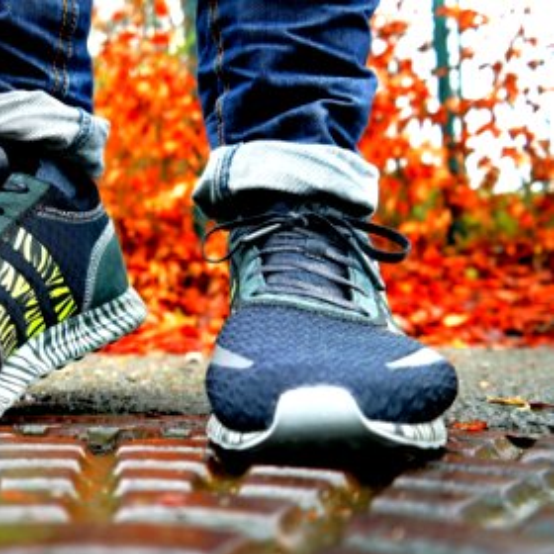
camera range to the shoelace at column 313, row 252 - 84.3 cm
